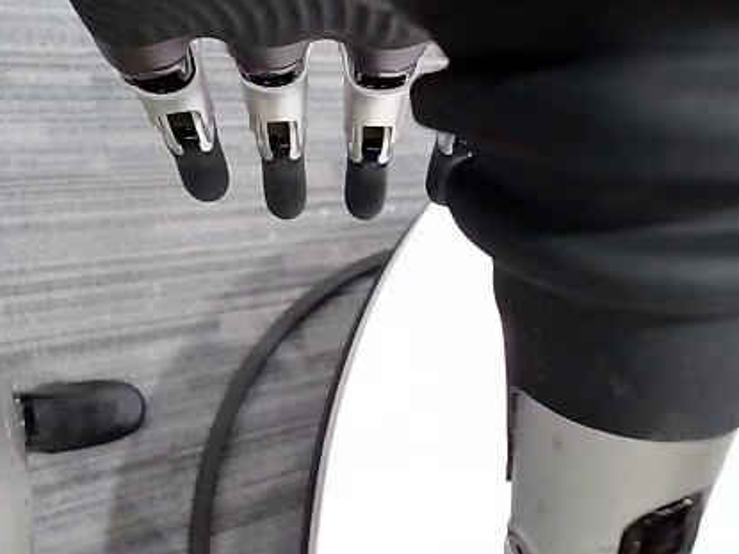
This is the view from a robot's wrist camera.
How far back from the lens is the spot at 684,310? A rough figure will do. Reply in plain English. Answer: The estimated depth of the spot at 684,310 from the camera is 6 centimeters.
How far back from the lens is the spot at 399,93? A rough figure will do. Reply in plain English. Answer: The estimated depth of the spot at 399,93 from the camera is 16 centimeters.
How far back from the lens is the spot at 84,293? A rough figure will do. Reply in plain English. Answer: The estimated depth of the spot at 84,293 from the camera is 57 centimeters.
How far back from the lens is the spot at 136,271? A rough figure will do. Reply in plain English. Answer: The estimated depth of the spot at 136,271 from the camera is 60 centimeters.
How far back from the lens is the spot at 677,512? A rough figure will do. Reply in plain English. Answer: The estimated depth of the spot at 677,512 from the camera is 8 centimeters.
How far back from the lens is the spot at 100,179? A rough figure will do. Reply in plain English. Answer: The estimated depth of the spot at 100,179 from the camera is 61 centimeters.
